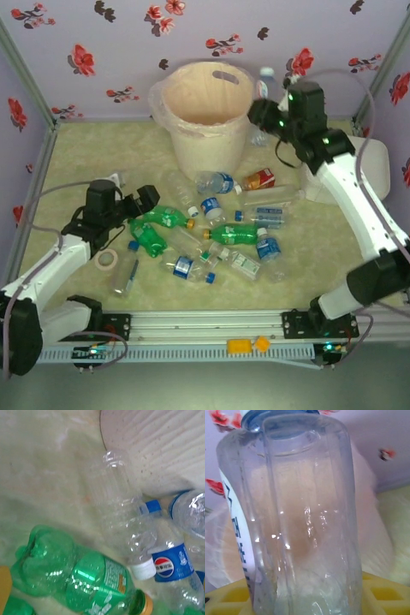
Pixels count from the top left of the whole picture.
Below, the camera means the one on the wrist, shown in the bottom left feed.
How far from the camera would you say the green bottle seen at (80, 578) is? Approximately 16.9 cm.
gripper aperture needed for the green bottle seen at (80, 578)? 5.6 cm wide.
